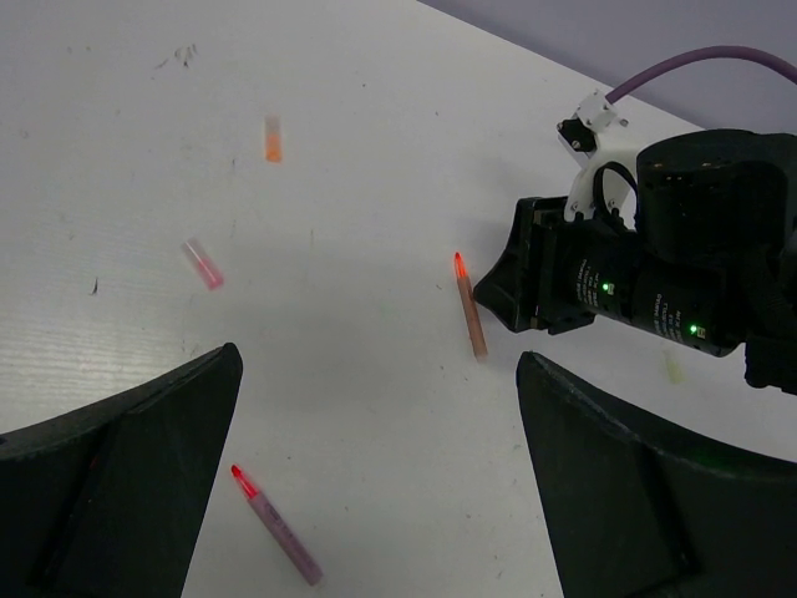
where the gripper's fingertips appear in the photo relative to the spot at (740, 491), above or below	above
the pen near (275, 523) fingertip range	252 millimetres
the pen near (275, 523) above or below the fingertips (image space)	below
